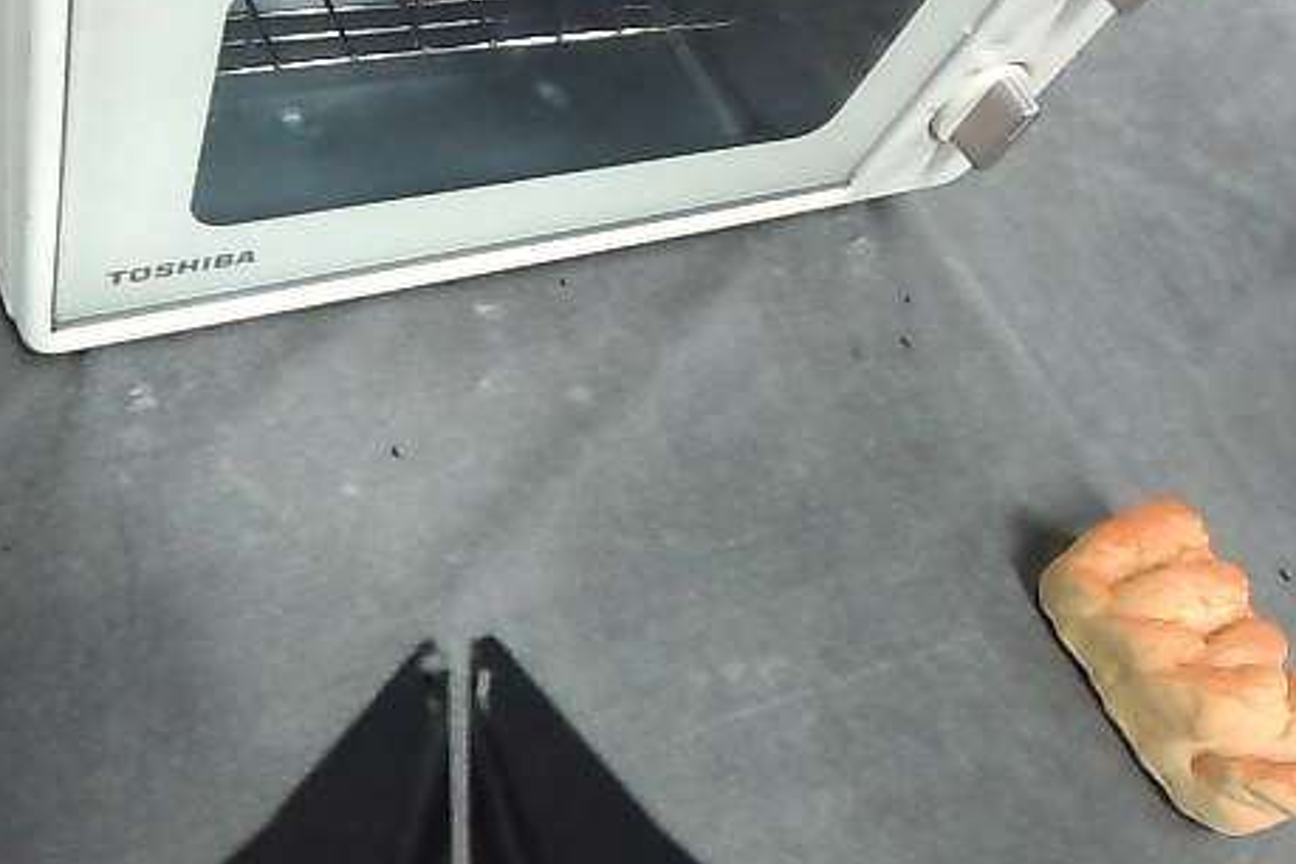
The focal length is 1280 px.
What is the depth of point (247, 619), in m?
0.36
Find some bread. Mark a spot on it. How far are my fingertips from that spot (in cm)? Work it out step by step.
Where the fingertips would meet: pixel (460, 630), depth ~ 13.3 cm
Bread: pixel (1235, 729), depth ~ 38.3 cm
Forward = object depth - fingertip depth = 38.3 - 13.3 = 25.0 cm
Right of the fingertips ~ 23.0 cm
Down from the fingertips ~ 8.0 cm
Straight-line distance = sqrt(forward**2 + right**2 + down**2) = sqrt(25.0**2 + 23.0**2 + 8.0**2) = 34.9 cm
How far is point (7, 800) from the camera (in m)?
0.31
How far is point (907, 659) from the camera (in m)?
0.42
